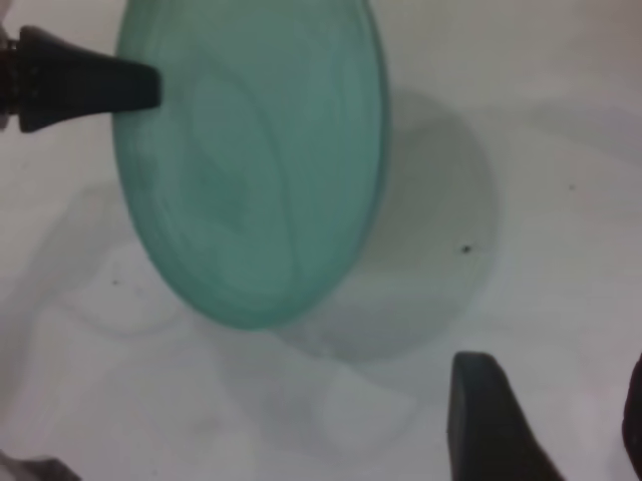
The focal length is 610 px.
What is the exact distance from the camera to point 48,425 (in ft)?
1.510

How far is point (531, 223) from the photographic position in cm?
32.8

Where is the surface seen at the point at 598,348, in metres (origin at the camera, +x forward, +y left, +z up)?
(0.292, -0.134, -0.049)

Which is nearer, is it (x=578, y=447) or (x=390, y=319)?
(x=578, y=447)

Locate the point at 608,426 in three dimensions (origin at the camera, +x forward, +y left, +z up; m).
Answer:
(0.278, -0.132, -0.082)

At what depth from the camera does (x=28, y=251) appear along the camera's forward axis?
0.547 m

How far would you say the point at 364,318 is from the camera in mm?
358

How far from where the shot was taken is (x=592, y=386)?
0.942 feet

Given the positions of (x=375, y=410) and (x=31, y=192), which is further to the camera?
(x=31, y=192)

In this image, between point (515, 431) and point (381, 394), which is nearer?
point (515, 431)

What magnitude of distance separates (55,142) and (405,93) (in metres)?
0.356

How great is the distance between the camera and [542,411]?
294mm

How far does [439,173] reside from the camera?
366mm

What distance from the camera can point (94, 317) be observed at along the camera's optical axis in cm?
47.5

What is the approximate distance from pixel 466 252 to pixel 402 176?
0.067 meters

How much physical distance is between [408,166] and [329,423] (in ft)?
0.529

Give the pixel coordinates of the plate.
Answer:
(252,170)

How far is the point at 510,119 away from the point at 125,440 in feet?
1.060
